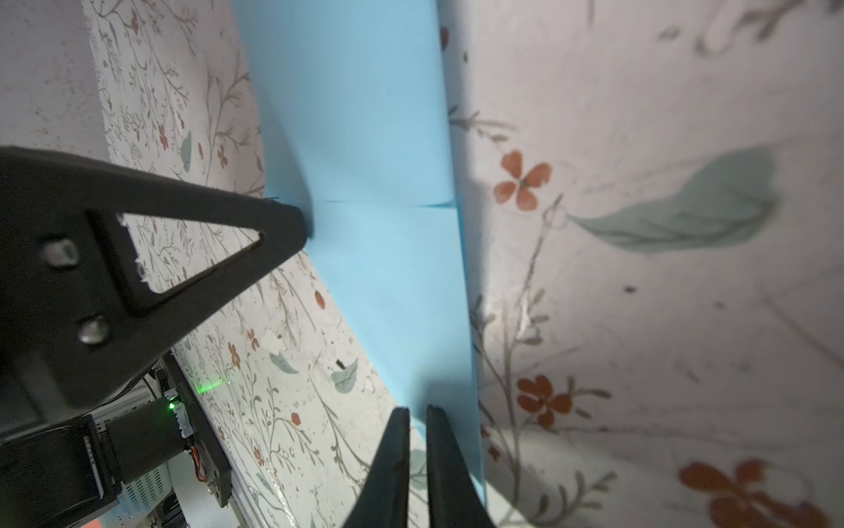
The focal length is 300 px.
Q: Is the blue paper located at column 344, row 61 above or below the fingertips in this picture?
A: Above
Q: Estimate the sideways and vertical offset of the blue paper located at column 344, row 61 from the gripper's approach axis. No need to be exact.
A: Left: 2 centimeters / up: 10 centimeters
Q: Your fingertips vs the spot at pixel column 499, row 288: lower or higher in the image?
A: Lower
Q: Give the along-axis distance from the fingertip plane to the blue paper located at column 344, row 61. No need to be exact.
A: About 4 centimeters
